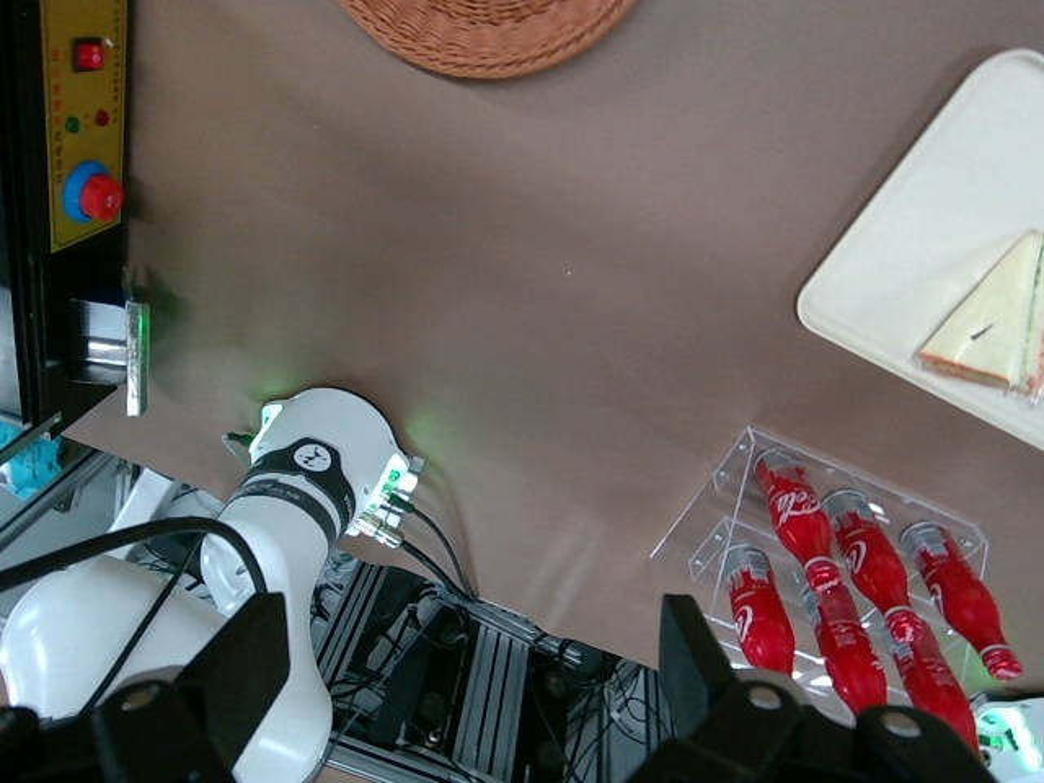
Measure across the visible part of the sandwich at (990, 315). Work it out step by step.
Real span ≈ 12.5 cm
Edge pixels: (973, 383), (1008, 248)
Apparent span = √((1008 - 973)² + (383 - 248)²) = 139 px
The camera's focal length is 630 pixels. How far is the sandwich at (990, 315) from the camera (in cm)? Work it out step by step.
Distance from the camera = focal length · real span / apparent span = 630 · 12.5 / 139 = 56.7 cm
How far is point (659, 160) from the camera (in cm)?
56.4
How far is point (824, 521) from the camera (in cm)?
61.9
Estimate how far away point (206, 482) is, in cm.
86.0
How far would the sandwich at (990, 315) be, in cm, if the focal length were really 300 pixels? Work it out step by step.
Distance from the camera = focal length · real span / apparent span = 300 · 12.5 / 139 = 27.0 cm
